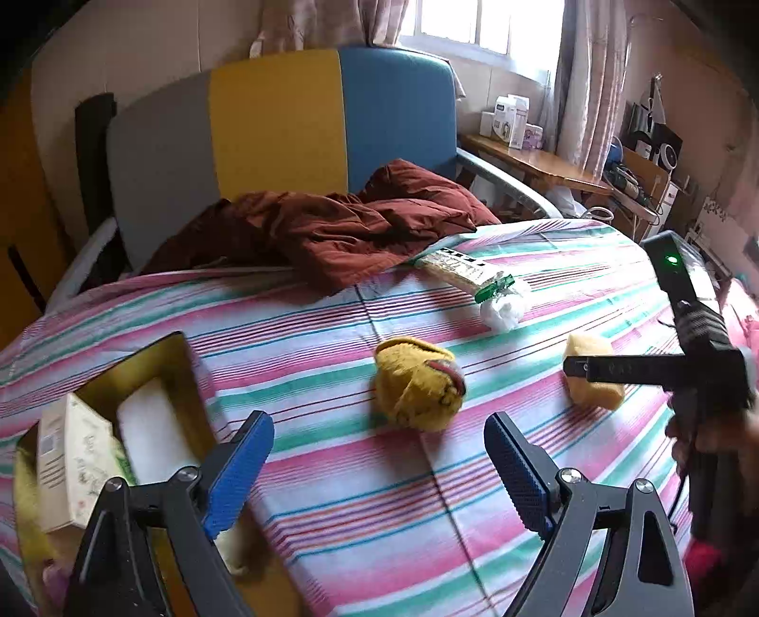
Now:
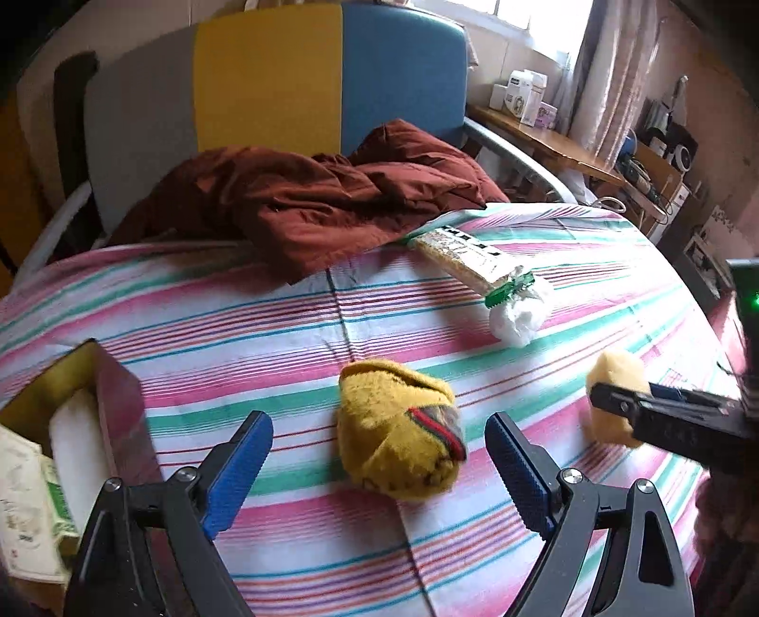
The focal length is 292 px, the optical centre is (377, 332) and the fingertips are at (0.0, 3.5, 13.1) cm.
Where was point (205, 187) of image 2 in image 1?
[257, 224]
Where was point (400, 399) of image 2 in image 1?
[418, 356]
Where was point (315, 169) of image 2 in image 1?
[340, 209]
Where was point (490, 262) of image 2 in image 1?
[478, 270]
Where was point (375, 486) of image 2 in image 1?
[406, 417]
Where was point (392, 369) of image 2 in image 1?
[411, 341]
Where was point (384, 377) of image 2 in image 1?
[406, 346]
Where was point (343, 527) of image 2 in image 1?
[382, 460]
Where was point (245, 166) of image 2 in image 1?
[288, 208]
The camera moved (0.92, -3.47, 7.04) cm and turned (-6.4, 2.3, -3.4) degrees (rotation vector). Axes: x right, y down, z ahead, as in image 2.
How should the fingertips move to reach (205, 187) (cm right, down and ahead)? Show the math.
In image 1: (257, 224)
Lens distortion: too large to triangulate
Depth by eye ≈ 18.9 cm
Right of the camera ≈ -14.3 cm
Down from the camera ≈ -12.0 cm
From the fingertips = (right, down, depth) - fingertips = (-14.3, -12.0, 18.9) - (0.0, 3.5, 13.1) = (-14.3, -15.5, 5.8) cm
If I closed now, would that point be between the fingertips? no
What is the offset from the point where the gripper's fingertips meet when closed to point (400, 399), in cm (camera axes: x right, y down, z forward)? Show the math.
In image 1: (418, 356)
Lens distortion: small
Without the rotation = (418, 356) rotated by (6.4, -2.3, 3.4) degrees = (405, 325)
Disparity in y = 325 - 399 = -74 px
Pixels from centre = 325 - 332 = -7 px
Depth = (focal length × move down - pixels from centre × move ahead) / disparity = (292 × (-3.47) - (-7) × 7.04) / (-74) = (-1013.24 - (-49.28)) / (-74) = -963.96 / (-74) = 13.0 cm
Right of the camera = (x - centre x) × depth / focal length = (400 - 377) × 13.0 / 292 = 1.0 cm
Down from the camera = (y - centre y) × depth / focal length = (399 - 332) × 13.0 / 292 = 3.0 cm
From the fingertips = (right, down, depth) - fingertips = (1.0, 3.0, 13.0) - (0.0, 3.5, 13.1) = (1.0, -0.5, -0.1) cm
If I closed now, would that point be between the fingertips? yes
